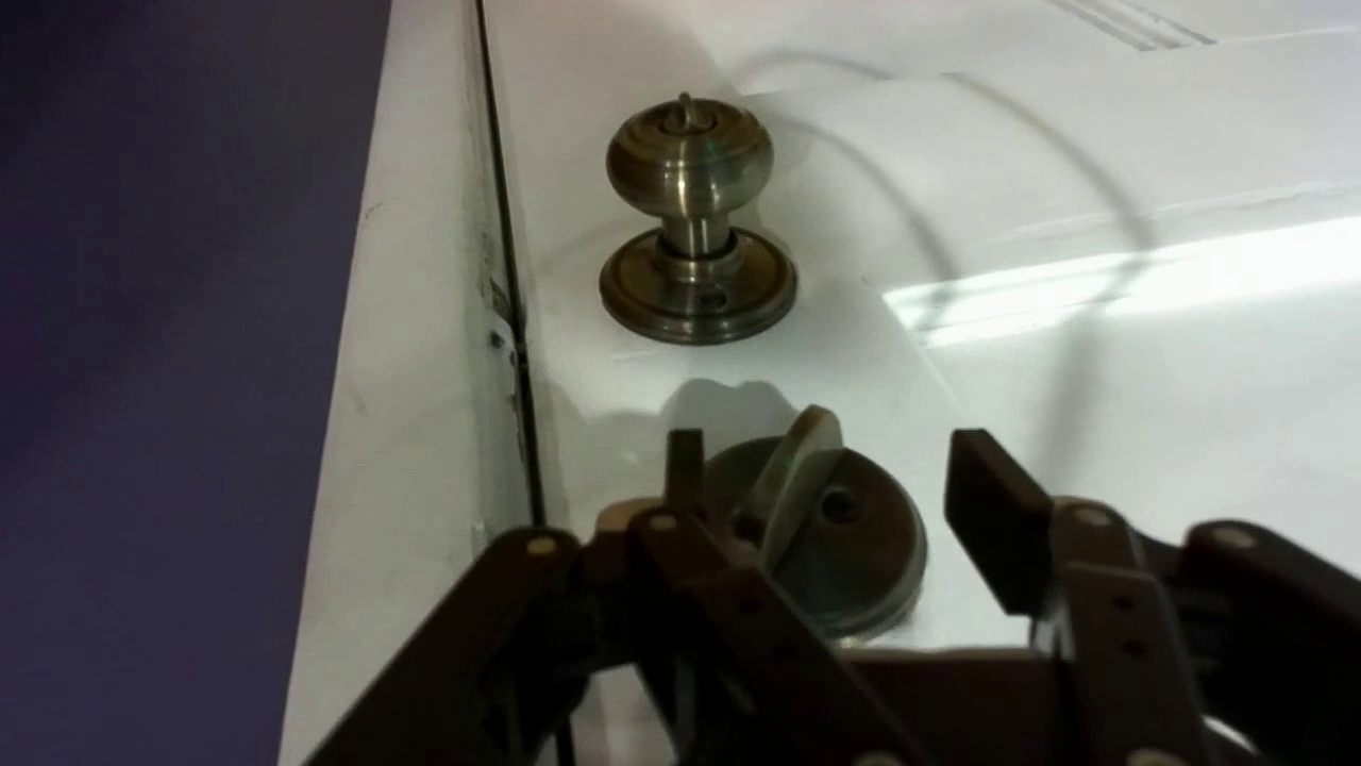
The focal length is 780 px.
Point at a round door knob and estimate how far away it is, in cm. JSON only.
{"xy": [696, 278], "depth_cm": 25.9}
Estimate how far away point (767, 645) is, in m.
0.088
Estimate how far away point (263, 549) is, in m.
0.197
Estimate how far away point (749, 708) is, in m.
0.081
